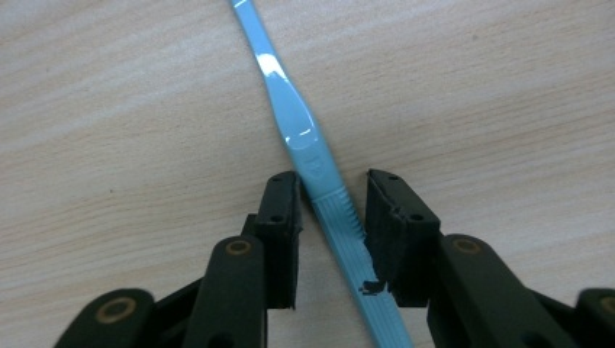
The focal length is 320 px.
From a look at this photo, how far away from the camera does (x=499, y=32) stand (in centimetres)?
10.1

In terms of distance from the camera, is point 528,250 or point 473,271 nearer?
point 473,271

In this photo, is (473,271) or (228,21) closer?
(473,271)

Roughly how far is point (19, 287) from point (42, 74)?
0.084 meters

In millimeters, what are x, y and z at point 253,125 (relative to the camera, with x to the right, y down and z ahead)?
(-19, -17, 110)

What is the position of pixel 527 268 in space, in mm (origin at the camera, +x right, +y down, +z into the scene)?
(84, 36, 119)

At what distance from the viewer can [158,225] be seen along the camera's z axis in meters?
0.117

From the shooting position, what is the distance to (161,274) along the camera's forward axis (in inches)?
4.76

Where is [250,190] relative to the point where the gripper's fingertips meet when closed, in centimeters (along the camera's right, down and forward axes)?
(-3.0, -0.2, 0.1)

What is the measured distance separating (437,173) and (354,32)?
0.185 ft

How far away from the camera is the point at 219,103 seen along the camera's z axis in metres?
0.109

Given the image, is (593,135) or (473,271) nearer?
(473,271)

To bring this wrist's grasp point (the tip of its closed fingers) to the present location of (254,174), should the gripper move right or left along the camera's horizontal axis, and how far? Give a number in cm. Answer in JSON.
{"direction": "left", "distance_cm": 2.9}

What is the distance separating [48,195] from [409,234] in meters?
0.128

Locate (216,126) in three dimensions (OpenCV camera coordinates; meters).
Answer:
(-0.032, -0.017, 0.110)

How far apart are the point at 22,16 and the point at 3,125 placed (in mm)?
38

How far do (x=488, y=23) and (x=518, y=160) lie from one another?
4.8 cm

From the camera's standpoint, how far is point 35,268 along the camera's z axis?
12.2 centimetres

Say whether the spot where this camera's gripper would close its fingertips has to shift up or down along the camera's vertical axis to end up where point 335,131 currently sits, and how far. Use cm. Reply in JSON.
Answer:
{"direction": "up", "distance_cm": 2.2}

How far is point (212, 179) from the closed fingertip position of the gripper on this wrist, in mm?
44

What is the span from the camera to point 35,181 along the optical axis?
0.379ft

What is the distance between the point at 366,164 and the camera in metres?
0.112

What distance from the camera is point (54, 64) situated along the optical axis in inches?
4.26

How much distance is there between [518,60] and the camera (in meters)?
0.103

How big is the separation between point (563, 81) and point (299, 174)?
0.306ft
